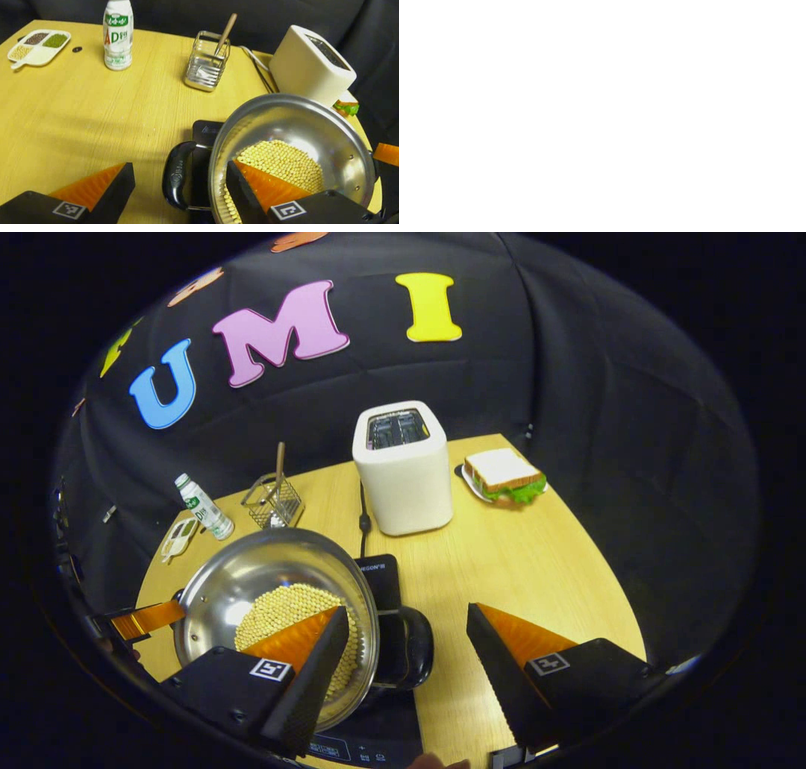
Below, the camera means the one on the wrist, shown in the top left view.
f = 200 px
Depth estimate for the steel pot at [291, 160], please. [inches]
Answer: 10.0
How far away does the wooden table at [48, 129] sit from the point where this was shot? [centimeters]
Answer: 25.5
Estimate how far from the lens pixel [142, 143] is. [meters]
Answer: 0.297
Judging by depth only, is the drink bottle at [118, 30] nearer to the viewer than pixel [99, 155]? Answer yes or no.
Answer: no
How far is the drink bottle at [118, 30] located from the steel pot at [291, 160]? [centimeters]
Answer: 39.2
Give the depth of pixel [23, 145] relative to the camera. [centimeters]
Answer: 21.6
